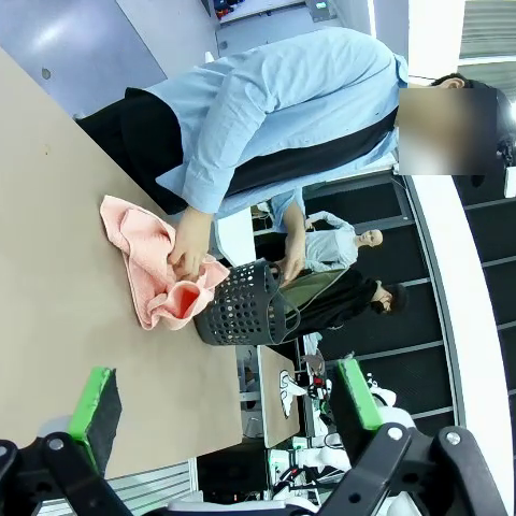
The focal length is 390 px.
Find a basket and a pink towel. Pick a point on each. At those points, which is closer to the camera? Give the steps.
Basket: at (245, 312), depth ≈ 94.5 cm
Pink towel: at (145, 239), depth ≈ 75.2 cm
Compare the depths: 75.2 < 94.5
Closer to the camera: pink towel
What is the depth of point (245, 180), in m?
0.906
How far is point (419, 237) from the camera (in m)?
4.974
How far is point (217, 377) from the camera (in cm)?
109.4
